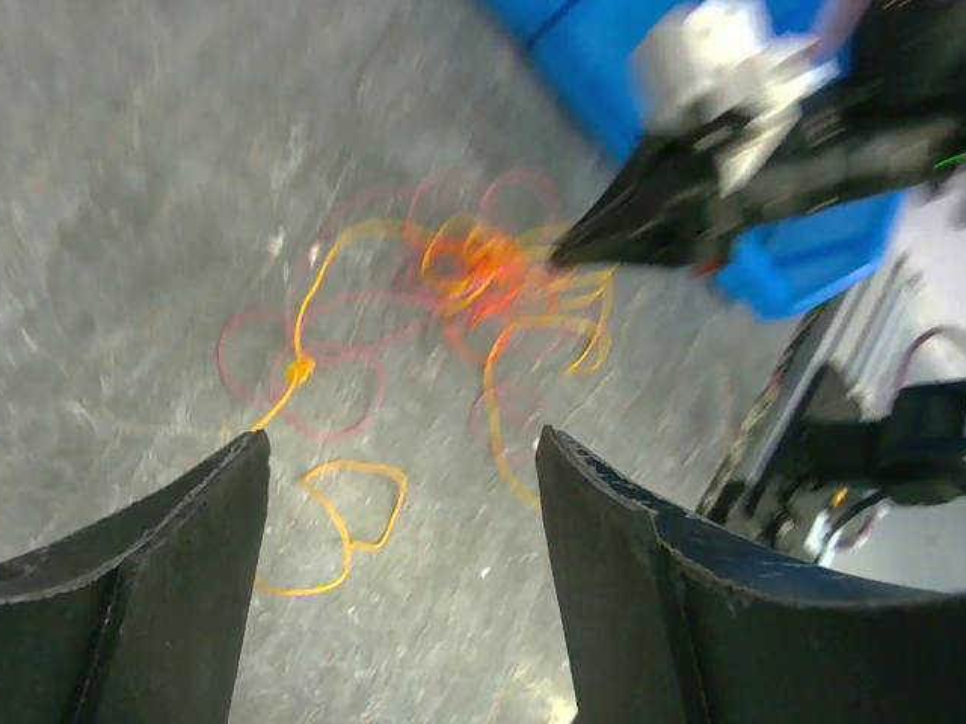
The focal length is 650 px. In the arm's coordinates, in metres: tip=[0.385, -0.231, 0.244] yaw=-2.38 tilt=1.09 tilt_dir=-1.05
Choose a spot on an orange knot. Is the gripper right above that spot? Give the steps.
Orange knot: at (301, 368)
Spot straight below the gripper: (228, 463)
Gap right in the image ≈ 0.041 m
Gap up in the image ≈ 0.056 m
Image right, in the arm's axes = (cos(yaw), sin(yaw)) = (cos(-2.38), sin(-2.38)) = (-0.724, -0.690)
Image up, in the arm's axes = (-sin(yaw), cos(yaw)) = (0.690, -0.724)
Move = gap right × image right + gap up × image up = 0.041 × (-0.724, -0.690) + 0.056 × (0.690, -0.724) = (0.009, -0.069) m
Target = tip + move = (0.385, -0.231) + (0.009, -0.069) = (0.394, -0.300) m
Distance to move = √(0.009² + (-0.069)²) = 0.070 m
Lined up (within 0.02 m)? 0.070 ≥ 0.02, so no
